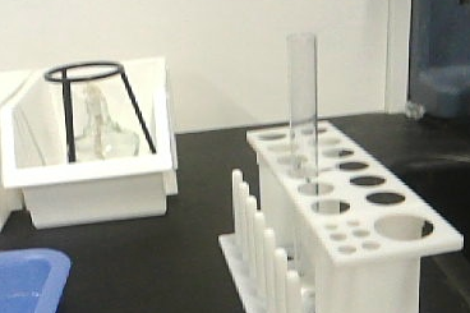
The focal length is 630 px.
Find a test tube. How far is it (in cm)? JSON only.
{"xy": [300, 42], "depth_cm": 37.5}
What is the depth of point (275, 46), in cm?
82.7
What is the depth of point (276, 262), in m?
0.379
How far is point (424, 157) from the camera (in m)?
0.697
